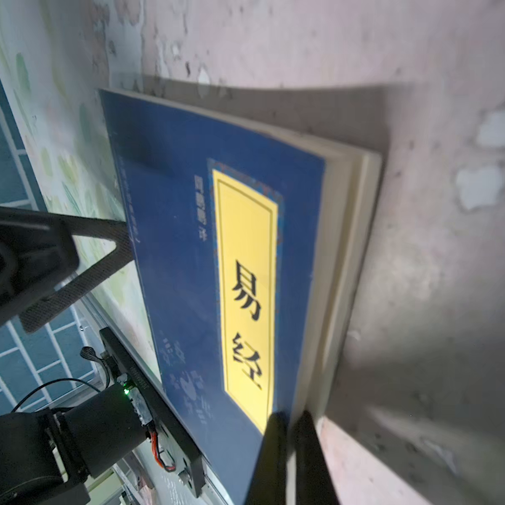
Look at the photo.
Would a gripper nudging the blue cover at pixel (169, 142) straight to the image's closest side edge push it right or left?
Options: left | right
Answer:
left
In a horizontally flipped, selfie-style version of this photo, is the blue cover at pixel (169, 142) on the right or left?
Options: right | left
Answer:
right
